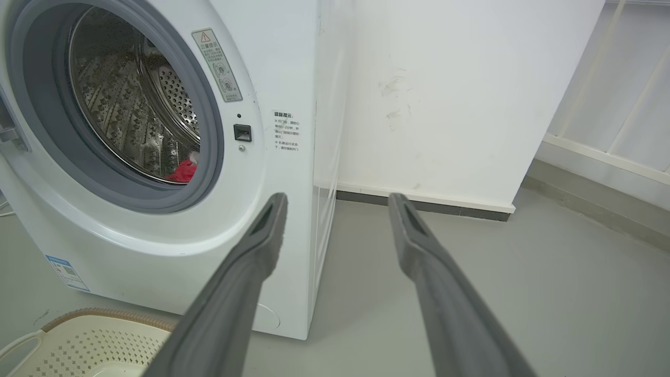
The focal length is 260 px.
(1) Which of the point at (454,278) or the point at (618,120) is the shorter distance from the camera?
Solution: The point at (454,278) is nearer the lens.
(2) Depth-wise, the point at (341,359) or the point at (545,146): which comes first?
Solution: The nearer one is the point at (341,359).
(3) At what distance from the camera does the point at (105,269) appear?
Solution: Roughly 20.9 inches from the viewpoint.
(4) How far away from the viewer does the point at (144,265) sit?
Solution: 19.6 inches from the camera.
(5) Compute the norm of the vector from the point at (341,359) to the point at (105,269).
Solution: 21.4 inches
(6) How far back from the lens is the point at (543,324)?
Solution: The point at (543,324) sits about 25.1 inches away.
